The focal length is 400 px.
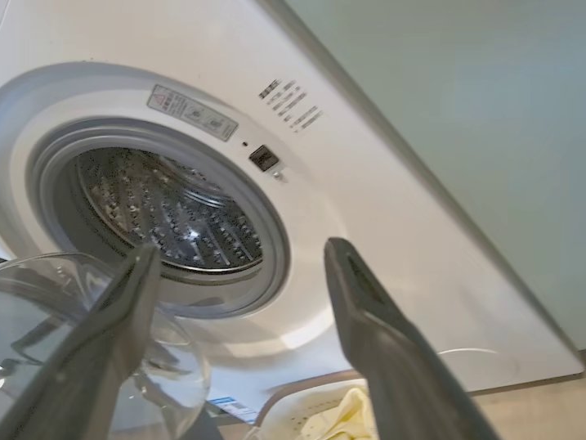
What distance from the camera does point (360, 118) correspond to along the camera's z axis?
0.966 feet

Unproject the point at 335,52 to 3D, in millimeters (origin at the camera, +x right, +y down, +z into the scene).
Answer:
(28, -110, 262)

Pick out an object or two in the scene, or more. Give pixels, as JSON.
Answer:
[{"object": "perforated steel drum", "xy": [168, 207]}]

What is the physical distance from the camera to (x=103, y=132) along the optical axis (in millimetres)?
350

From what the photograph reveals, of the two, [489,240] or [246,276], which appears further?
[246,276]

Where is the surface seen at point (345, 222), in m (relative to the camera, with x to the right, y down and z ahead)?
(0.046, 0.002, 0.370)

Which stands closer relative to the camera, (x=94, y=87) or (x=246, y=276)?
(x=94, y=87)

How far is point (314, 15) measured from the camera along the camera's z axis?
9.73 inches

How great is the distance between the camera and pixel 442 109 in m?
0.282

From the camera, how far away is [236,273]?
0.535 metres

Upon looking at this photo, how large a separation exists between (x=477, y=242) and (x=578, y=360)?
0.240 meters

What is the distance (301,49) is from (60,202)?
358 mm

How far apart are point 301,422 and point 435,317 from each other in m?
0.312

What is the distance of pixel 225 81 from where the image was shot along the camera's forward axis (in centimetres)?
28.6

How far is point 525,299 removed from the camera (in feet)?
1.351

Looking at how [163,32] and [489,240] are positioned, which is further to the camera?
[489,240]

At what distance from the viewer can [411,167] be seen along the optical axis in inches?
12.58

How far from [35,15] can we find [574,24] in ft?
1.188
